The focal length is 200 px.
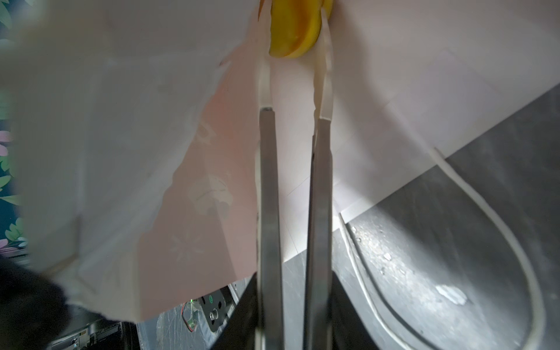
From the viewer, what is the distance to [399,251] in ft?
0.43

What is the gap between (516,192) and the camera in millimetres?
96

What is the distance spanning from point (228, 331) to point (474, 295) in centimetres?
12.9

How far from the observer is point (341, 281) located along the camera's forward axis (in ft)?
0.52

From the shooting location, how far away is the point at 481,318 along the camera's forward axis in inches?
4.14

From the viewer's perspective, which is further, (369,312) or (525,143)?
(369,312)

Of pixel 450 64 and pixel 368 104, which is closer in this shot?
pixel 450 64

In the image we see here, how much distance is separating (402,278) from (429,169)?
2.75 inches

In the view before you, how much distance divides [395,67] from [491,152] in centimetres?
7.0

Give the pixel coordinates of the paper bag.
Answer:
(100, 136)

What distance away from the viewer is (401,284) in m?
0.13

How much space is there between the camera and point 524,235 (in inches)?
3.73

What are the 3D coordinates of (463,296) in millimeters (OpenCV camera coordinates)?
(95, 67, 110)

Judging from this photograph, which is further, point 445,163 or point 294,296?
point 294,296

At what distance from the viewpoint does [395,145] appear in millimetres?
130

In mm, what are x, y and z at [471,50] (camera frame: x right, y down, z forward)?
(94, -59, 104)

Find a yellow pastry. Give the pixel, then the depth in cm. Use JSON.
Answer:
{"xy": [295, 27], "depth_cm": 13.5}

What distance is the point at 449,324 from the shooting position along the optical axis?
11.4 cm

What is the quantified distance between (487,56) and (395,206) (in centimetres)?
8.9
